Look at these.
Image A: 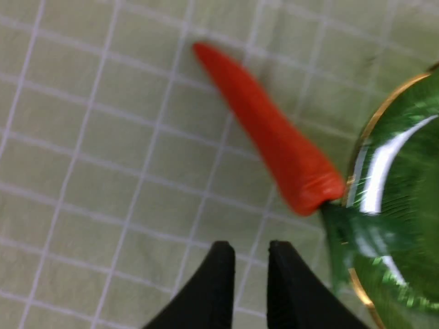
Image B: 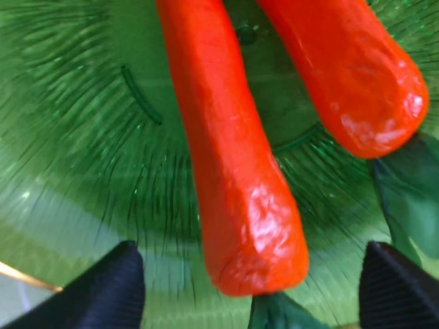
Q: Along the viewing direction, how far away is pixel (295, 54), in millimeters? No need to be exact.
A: 147 mm.
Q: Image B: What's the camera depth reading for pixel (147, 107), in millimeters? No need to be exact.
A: 175 mm.
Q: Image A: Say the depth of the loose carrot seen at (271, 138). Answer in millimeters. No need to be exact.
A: 271 mm.
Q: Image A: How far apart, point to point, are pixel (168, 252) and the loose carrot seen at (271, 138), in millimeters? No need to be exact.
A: 120 mm.
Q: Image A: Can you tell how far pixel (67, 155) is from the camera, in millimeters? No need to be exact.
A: 312 mm.
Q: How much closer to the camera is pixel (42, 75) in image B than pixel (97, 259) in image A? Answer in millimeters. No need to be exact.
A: 147 mm.
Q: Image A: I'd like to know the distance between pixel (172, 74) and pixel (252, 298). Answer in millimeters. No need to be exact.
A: 184 mm.
